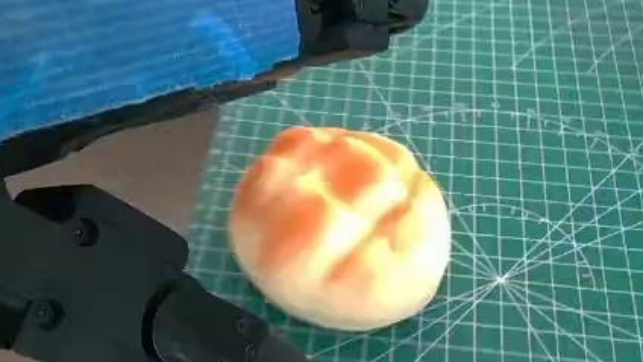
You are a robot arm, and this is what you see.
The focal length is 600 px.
To grasp the bun at 340,224, the gripper must open about seven centimetres.
